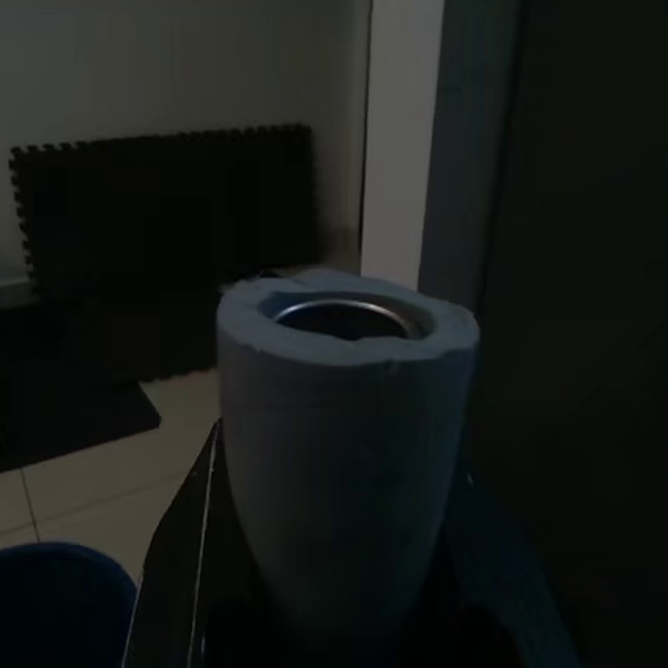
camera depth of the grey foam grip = 2.3 inches.
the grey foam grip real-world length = 1.6 inches.
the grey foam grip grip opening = 0.9 inches.
